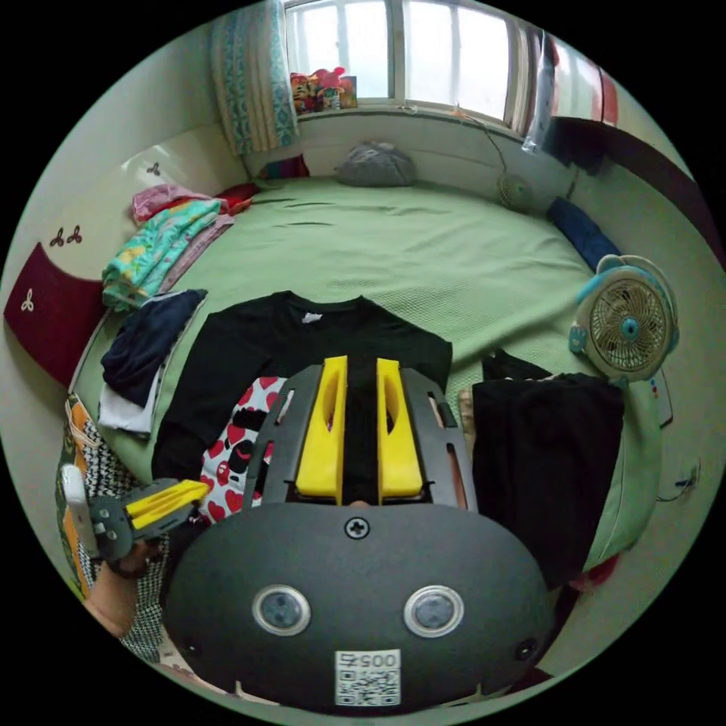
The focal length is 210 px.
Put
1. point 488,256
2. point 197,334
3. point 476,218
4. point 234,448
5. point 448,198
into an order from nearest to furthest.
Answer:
point 234,448, point 197,334, point 488,256, point 476,218, point 448,198

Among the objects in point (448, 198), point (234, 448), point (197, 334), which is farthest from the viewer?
point (448, 198)

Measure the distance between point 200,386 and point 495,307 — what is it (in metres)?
0.65

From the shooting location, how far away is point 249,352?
1.230 ft

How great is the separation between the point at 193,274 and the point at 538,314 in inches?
41.32

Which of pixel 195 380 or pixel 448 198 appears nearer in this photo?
pixel 195 380

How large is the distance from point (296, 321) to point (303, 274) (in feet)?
0.53

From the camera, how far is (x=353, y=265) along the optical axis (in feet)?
1.63

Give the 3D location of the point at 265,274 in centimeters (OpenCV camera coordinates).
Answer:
(-26.4, -24.5, 49.6)

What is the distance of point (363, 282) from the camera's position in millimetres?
462

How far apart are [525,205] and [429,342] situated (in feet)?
3.94

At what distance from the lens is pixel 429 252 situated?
53.6 cm

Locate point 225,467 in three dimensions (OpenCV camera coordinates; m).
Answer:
(-0.231, 0.166, 0.283)

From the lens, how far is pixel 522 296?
0.44 metres

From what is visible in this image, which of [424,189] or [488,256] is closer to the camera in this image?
[488,256]

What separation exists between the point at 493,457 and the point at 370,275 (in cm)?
44.1

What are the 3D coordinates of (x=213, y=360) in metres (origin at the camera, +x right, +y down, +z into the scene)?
(-0.306, -0.014, 0.364)

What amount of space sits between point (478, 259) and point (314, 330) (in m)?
0.51

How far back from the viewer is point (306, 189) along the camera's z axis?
2.868 feet

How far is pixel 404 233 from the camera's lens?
599 millimetres

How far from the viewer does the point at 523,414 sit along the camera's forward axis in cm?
21.5

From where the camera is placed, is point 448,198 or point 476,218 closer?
point 476,218

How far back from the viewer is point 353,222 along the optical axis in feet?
2.09
